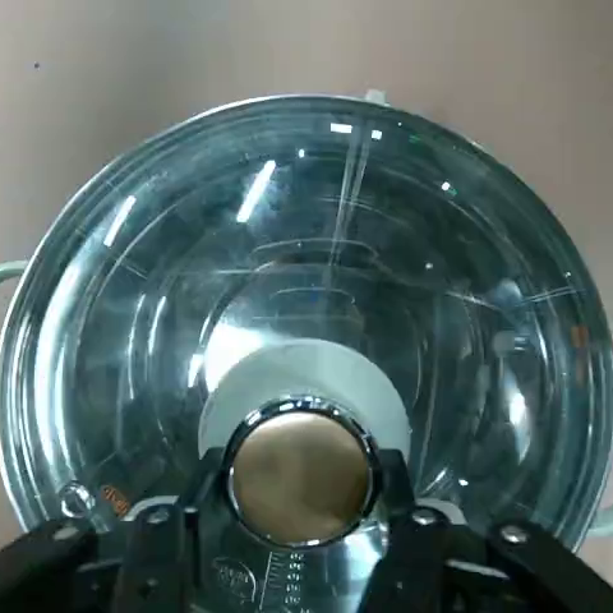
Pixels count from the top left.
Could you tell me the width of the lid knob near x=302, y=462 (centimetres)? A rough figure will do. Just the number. 4
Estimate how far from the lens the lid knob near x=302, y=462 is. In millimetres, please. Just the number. 131
